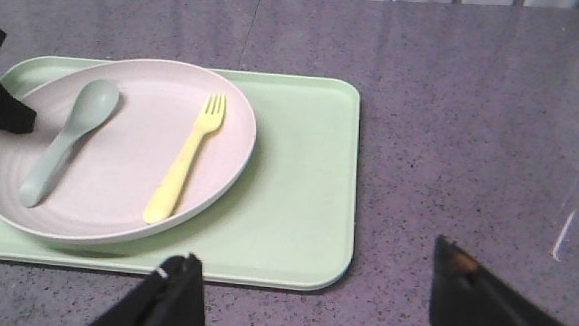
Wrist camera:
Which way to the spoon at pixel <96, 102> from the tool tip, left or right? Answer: left
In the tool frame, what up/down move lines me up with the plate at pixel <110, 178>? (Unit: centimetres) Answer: down: 9.9 centimetres
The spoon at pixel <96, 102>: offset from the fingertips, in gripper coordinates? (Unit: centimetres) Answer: left: 21.7 centimetres / down: 5.6 centimetres / forward: 38.6 centimetres
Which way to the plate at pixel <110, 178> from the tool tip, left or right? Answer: left
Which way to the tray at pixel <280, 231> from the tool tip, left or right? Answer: left
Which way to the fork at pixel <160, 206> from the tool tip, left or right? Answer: left
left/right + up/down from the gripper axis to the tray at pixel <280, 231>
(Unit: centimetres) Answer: left: 2.4 centimetres / down: 12.0 centimetres
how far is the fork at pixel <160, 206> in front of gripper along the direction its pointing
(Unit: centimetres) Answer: 24.9 centimetres
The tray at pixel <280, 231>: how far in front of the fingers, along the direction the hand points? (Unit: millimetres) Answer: 237 millimetres
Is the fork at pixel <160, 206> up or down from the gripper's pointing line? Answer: down
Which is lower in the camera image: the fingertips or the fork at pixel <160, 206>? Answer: the fingertips
